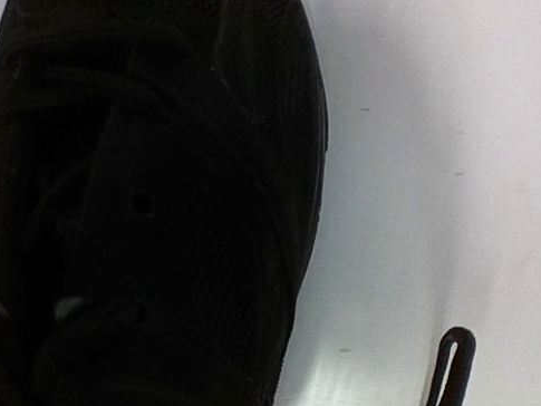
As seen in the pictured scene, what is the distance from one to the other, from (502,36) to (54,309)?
17.3 centimetres

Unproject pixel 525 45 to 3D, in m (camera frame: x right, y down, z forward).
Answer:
(0.106, -0.064, 0.125)

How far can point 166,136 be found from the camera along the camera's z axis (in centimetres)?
7.0

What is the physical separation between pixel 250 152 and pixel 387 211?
0.249ft

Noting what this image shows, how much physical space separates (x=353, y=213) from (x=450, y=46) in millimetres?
77

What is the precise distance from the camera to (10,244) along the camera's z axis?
0.06 metres

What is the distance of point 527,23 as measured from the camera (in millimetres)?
125

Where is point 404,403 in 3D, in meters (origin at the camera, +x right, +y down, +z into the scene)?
(0.056, 0.080, 0.135)

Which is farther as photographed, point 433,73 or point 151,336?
point 433,73

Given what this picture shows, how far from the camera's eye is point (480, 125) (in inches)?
5.13

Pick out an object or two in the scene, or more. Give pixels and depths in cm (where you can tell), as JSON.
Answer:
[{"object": "doubled lace", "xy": [446, 386]}, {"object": "dark shoe", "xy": [133, 224], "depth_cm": 6.4}]

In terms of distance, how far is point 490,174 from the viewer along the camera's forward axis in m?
0.13

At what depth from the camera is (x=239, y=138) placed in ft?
0.26

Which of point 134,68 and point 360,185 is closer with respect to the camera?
point 134,68

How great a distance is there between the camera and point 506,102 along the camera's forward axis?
12.8 centimetres

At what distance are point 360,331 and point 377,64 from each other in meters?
0.10

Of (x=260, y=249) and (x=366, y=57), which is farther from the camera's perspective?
(x=366, y=57)

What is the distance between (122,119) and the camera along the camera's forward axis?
6.7 centimetres
